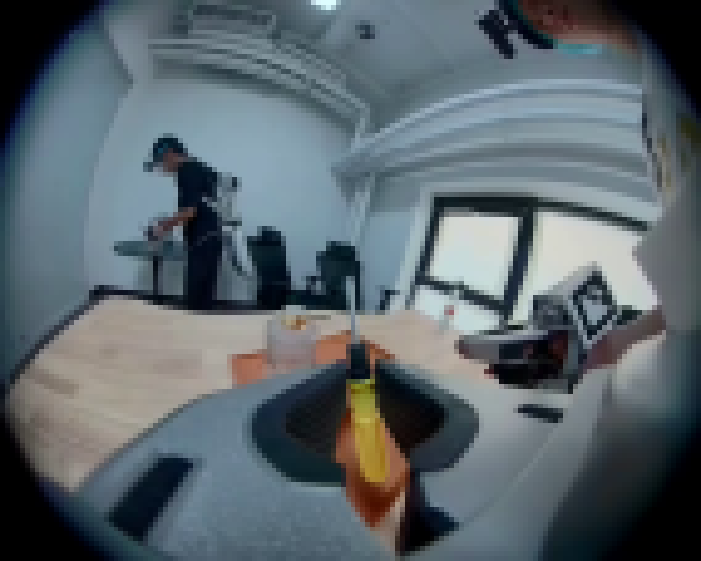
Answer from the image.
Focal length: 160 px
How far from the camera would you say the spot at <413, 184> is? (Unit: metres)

approx. 1.51 metres

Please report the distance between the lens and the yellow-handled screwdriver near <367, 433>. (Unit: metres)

approx. 0.09 metres

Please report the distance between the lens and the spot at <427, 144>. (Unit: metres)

approx. 1.05 metres

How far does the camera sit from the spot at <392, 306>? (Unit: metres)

approx. 1.59 metres

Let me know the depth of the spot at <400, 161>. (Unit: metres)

approx. 1.48 metres

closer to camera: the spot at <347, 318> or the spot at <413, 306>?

the spot at <347, 318>

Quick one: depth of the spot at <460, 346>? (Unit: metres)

approx. 0.18 metres

